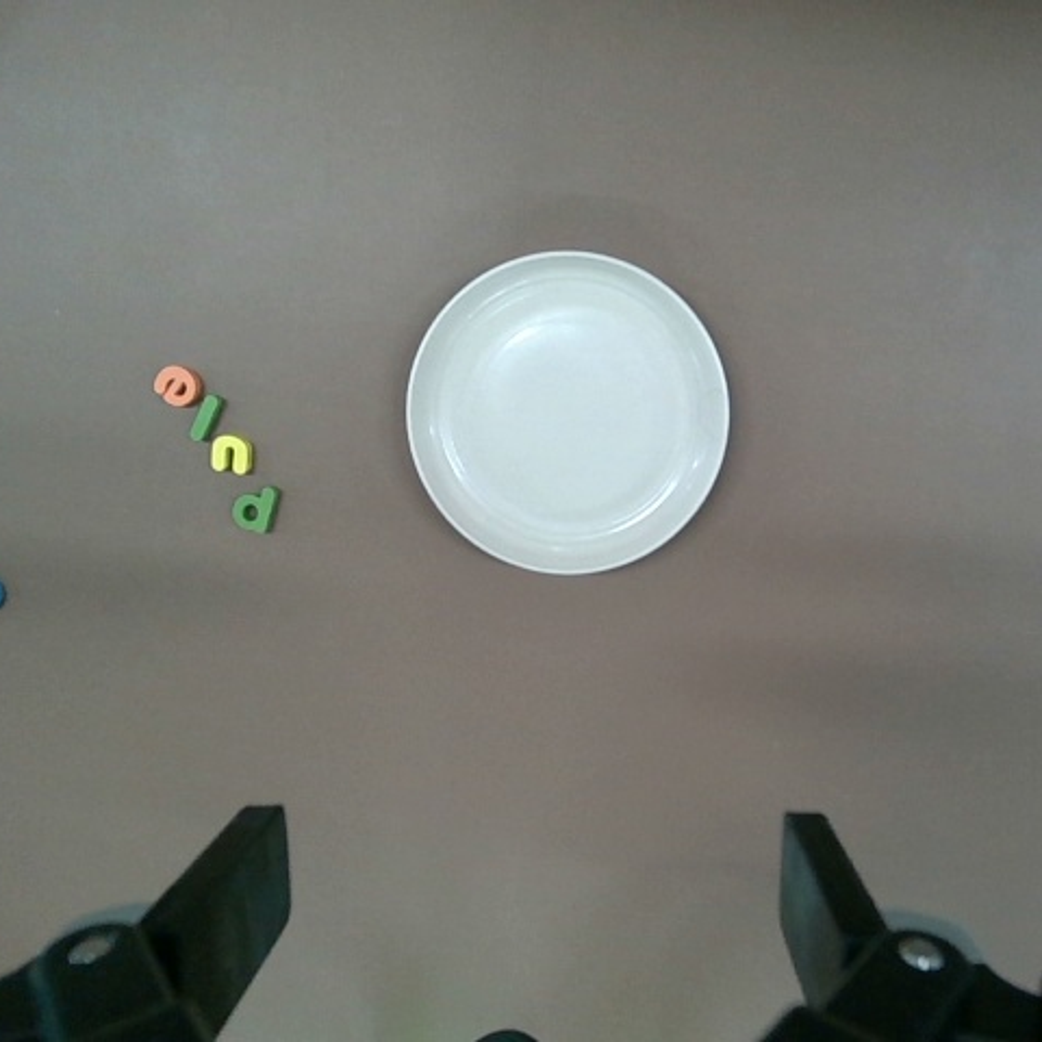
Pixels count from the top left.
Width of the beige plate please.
0.20 meters
